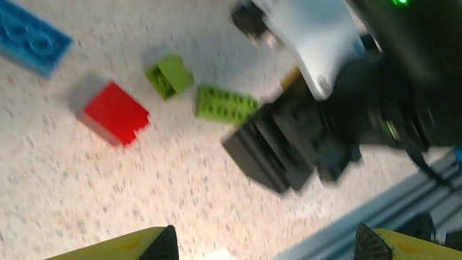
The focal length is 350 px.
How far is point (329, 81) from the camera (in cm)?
19.7
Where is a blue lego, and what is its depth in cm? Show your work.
Location: (22, 39)
Edges: (1, 53), (27, 11)
Size in the image = √((27 - 1)² + (53 - 11)²) = 49 px
Real size ≈ 3.4 cm
Depth = focal length × real size / size in the image = 350 × 3.4 / 49 = 24.3 cm
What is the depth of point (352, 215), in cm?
42.7
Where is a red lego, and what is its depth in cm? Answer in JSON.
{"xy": [114, 113], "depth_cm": 25.5}
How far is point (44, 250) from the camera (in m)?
0.241
